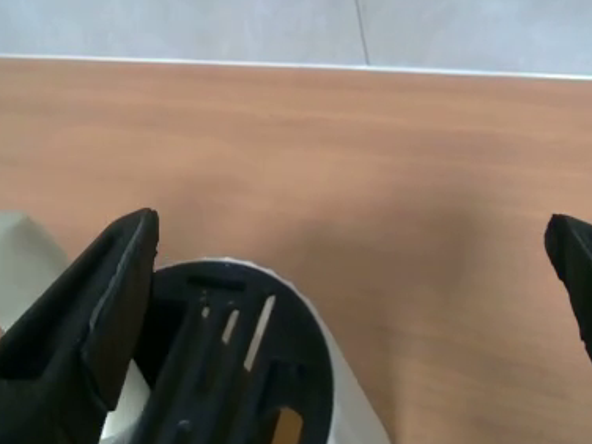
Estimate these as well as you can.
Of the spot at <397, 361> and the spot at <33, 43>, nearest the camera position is the spot at <397, 361>.
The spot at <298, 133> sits 62.3 cm from the camera.
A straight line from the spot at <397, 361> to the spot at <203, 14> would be 51.4 cm long.
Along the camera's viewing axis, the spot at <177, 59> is 77.2 cm out.
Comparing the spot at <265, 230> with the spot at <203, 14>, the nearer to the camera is the spot at <265, 230>.
